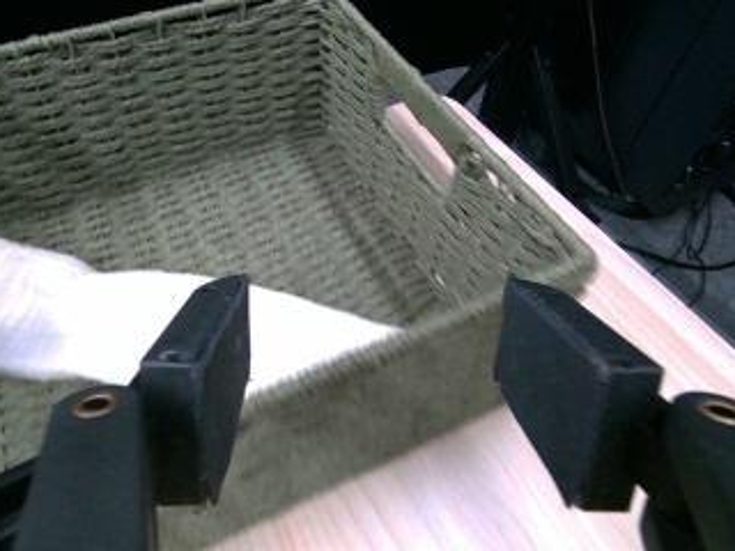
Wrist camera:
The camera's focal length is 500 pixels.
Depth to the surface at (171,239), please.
Depth: 33.4 cm.
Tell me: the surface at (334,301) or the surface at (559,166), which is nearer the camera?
The surface at (334,301).
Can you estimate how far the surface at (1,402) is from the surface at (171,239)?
I get 13.9 cm.
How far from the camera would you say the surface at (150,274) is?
29.3 cm from the camera.
